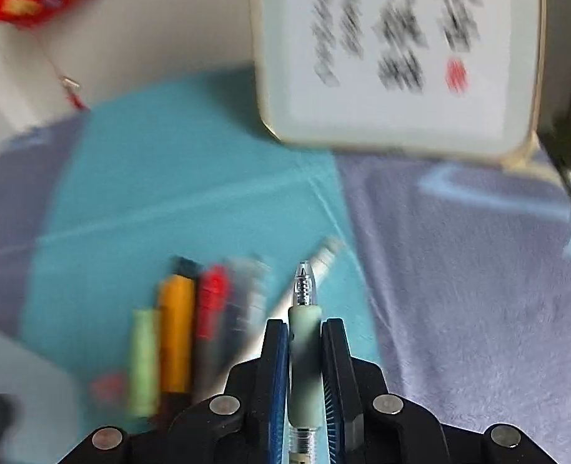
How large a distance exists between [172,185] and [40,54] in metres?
0.491

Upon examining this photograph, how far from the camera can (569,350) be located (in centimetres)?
15.8

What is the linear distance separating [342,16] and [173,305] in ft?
0.671

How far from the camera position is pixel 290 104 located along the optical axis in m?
0.261

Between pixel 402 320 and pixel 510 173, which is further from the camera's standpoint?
pixel 510 173

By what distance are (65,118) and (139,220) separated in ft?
0.785

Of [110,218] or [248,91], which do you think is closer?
[110,218]

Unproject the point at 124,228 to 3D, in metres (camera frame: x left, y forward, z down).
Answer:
(0.120, 0.268, -0.002)

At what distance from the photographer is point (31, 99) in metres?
0.590

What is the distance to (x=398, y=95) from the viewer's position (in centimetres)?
23.4

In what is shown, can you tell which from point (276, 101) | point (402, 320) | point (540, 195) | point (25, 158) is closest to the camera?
point (402, 320)

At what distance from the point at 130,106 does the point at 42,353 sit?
0.263m

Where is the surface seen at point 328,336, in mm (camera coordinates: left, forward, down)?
(-12, 107, 30)

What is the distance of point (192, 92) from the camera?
0.356 metres

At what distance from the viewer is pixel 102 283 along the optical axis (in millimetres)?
244

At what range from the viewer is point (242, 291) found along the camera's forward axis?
21.6 cm

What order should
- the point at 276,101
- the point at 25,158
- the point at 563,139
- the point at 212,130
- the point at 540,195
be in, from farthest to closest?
the point at 563,139 > the point at 25,158 > the point at 212,130 > the point at 276,101 > the point at 540,195

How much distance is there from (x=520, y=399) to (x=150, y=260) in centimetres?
23.7

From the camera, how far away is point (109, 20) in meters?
0.488

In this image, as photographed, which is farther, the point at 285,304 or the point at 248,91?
the point at 248,91

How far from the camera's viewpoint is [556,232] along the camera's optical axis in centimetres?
19.7

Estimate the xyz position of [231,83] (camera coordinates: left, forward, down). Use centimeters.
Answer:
(5.3, 34.9, -14.2)

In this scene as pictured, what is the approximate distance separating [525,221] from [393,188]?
3.52 inches
